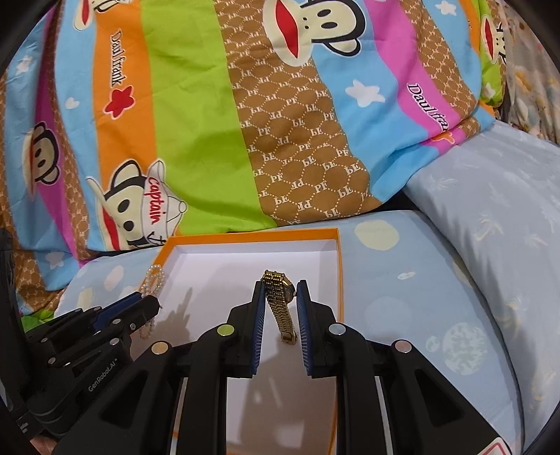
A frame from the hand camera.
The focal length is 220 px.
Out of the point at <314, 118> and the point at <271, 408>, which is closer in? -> the point at <271, 408>
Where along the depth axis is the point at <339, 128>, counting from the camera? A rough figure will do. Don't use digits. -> twenty-eight centimetres
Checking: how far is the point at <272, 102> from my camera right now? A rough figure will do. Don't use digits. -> twenty-eight centimetres
